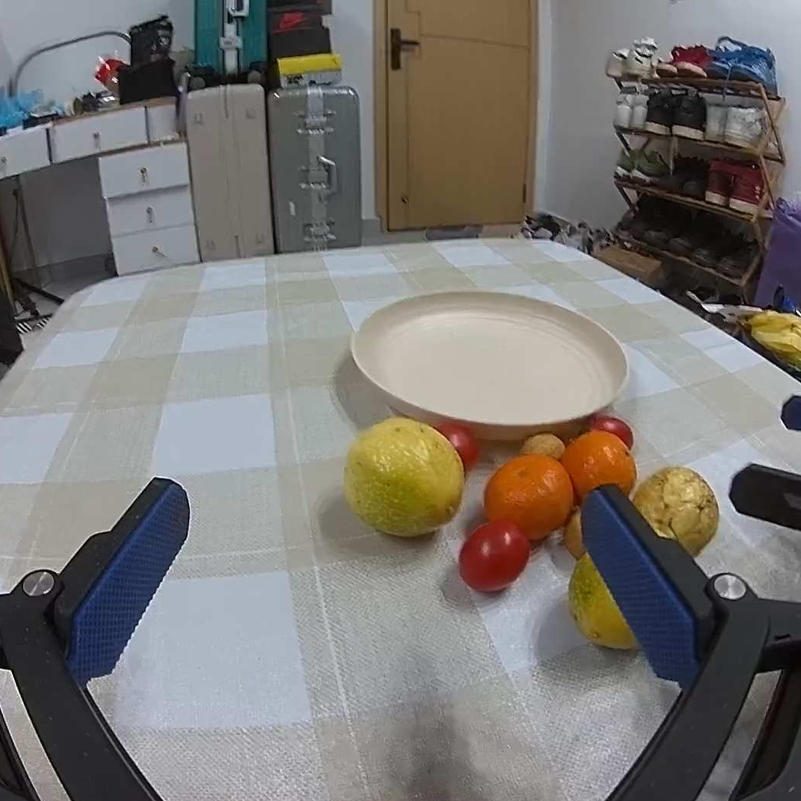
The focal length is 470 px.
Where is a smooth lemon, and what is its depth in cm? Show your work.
Location: (402, 478)
Opposite edges: (345, 465), (464, 489)
Apparent size = sqrt((464 - 345)**2 + (489 - 465)**2) = 121 px
True size ~ 5.1 cm
Depth = focal length * true size / apparent size = 470 * 5.1 / 121 = 19.8 cm
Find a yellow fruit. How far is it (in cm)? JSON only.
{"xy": [597, 607], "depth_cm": 13.9}
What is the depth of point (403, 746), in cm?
12.0
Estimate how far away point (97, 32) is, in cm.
145.9
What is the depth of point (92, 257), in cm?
187.6
